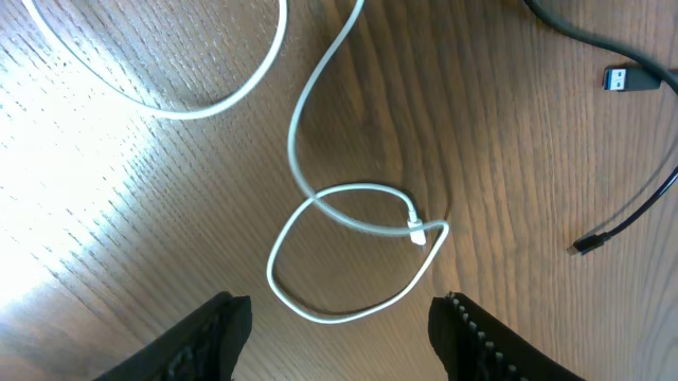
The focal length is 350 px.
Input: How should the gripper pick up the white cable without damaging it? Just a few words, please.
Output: Grip gently, without sharp bends
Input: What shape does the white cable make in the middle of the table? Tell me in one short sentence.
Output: It curls into a rounded, uneven loop that crosses over itself.
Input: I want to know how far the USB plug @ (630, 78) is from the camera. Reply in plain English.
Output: Its depth is about 21.1 centimetres.
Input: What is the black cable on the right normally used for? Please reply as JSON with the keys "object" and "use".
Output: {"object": "black cable", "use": "connecting devices to charge them or transfer data"}
